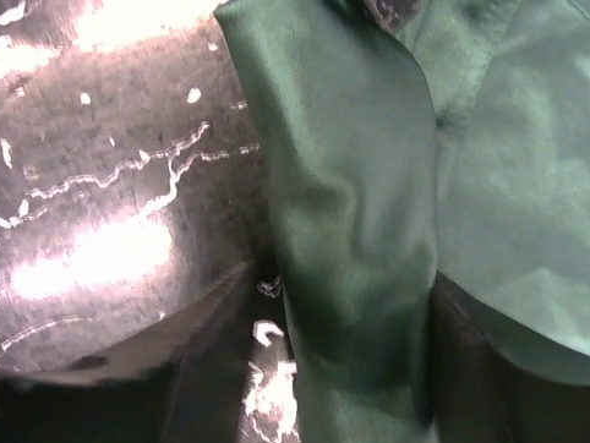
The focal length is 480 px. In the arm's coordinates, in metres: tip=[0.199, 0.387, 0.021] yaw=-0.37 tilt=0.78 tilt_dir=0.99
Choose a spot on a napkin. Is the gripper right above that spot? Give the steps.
Napkin: pixel (355, 242)
Where the gripper would land: (335, 273)
Gap right in the picture ~ 0.001 m
Gap up in the picture ~ 0.015 m
Picture right, in the arm's axes = (cos(yaw), sin(yaw)) = (cos(-0.37), sin(-0.37)) = (0.932, -0.362)
Picture up, in the arm's axes = (-sin(yaw), cos(yaw)) = (0.362, 0.932)
Move = gap right * picture right + gap up * picture up = 0.001 * (0.932, -0.362) + 0.015 * (0.362, 0.932) = (0.006, 0.014) m
Goal = tip + move = (0.199, 0.387) + (0.006, 0.014) = (0.205, 0.401) m
Distance to move = sqrt(0.006**2 + 0.014**2) = 0.015 m
Lined up (within 0.02 m)? 0.015 < 0.02, so yes
